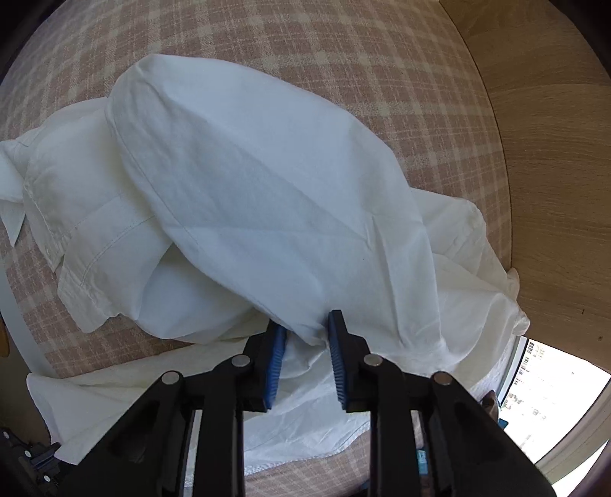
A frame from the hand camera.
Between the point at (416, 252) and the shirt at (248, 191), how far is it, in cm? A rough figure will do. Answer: 9 cm.
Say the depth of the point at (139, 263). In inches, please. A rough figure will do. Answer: 4 in.
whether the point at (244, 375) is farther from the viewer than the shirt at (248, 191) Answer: No.
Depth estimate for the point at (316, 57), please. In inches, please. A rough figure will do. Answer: 5 in.
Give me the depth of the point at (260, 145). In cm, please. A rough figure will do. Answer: 9 cm.
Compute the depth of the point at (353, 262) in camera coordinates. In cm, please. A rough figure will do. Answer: 11 cm.
